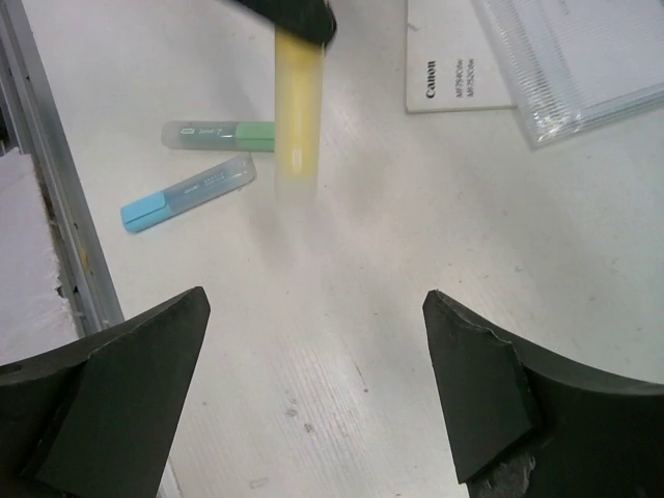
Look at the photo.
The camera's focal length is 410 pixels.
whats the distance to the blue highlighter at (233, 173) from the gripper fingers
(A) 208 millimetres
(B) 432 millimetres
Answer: A
